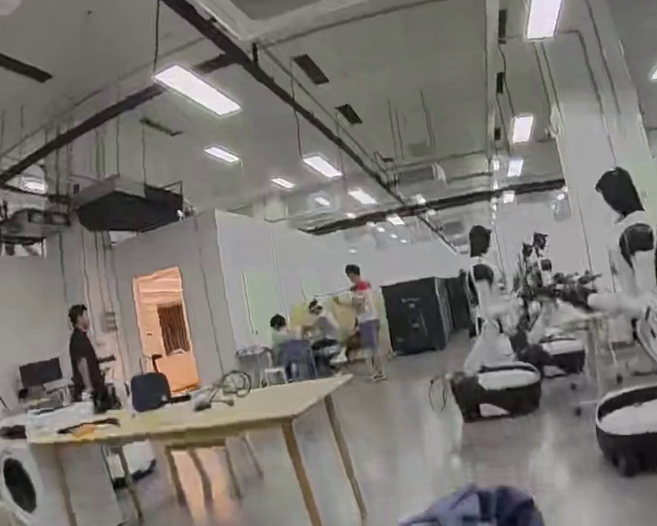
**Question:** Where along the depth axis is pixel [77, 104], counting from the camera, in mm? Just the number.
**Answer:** 6297

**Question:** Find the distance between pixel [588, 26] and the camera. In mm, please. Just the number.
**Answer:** 4947

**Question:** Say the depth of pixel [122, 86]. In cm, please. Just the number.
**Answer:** 613.8

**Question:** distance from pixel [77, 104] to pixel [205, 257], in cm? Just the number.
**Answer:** 312.4

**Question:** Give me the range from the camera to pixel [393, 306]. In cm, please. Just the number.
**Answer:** 816.8

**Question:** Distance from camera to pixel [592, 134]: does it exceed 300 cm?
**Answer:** yes

